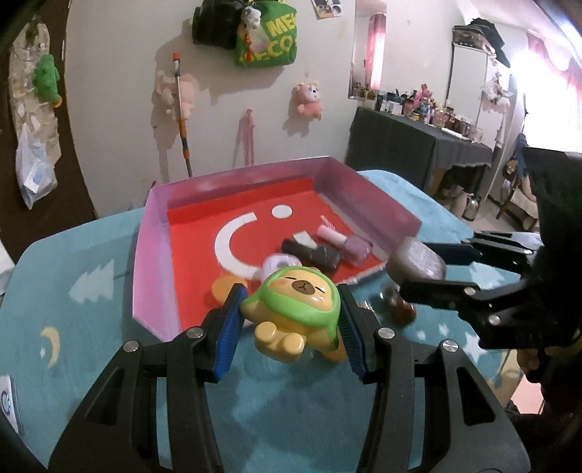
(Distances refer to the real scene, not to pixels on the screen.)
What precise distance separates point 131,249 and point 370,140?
146.3cm

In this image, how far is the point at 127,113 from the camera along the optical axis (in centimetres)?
82.9

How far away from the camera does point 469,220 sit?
1.661 metres

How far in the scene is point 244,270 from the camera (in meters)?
0.265

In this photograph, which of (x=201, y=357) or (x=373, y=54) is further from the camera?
(x=373, y=54)

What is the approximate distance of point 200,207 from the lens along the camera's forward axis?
0.324 meters

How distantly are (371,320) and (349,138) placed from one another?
1.658 meters

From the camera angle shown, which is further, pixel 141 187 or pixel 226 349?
pixel 141 187

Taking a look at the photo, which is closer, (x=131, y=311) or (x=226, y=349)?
(x=226, y=349)

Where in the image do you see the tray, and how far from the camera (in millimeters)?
[152, 254], 227 millimeters

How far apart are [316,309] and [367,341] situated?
0.082 ft

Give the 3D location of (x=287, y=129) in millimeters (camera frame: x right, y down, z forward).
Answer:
(-11, -639, 1298)

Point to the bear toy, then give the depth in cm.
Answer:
(297, 307), 8.7 cm

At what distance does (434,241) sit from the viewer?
320 mm

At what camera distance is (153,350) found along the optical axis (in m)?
0.066

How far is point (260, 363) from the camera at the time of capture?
18.0cm

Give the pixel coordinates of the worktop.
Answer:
[73,309]

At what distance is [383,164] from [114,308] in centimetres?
146.1

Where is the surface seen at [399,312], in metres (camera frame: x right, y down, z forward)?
(0.117, 0.084, 0.205)

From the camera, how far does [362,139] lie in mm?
1408
